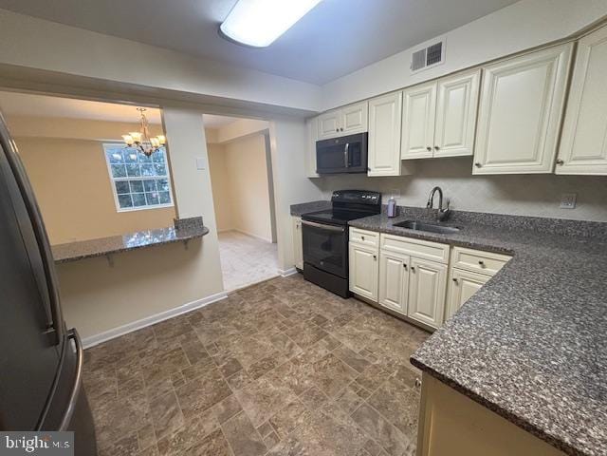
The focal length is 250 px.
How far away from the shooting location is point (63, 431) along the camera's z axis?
731 millimetres

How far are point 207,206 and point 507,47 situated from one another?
114 inches

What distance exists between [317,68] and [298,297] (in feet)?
8.25

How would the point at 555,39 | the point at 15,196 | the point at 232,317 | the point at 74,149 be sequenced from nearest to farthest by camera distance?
the point at 15,196, the point at 555,39, the point at 232,317, the point at 74,149

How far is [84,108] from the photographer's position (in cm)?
371

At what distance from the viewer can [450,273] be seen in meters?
1.95

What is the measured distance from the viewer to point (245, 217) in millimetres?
6332

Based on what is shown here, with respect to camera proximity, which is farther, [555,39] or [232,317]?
[232,317]

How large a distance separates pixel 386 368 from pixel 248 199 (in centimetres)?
497

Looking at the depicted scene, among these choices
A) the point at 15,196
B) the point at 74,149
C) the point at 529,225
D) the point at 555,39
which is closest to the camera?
the point at 15,196

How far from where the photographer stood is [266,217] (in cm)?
549

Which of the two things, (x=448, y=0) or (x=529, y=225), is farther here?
(x=529, y=225)

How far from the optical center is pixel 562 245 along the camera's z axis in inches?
63.4

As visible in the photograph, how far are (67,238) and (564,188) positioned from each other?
7.06 metres

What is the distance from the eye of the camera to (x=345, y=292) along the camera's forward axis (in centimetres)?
285

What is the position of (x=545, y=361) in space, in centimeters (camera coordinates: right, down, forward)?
(66, 36, 67)

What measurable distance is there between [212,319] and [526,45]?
3386mm

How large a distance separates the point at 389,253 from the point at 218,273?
77.7 inches

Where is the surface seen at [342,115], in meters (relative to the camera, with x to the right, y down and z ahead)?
(0.46, -1.32, 2.89)

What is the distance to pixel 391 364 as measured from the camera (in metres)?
1.88

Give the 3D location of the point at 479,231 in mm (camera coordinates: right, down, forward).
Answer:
(1456, 27, 2033)

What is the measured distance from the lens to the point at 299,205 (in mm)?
3543

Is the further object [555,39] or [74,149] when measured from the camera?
[74,149]
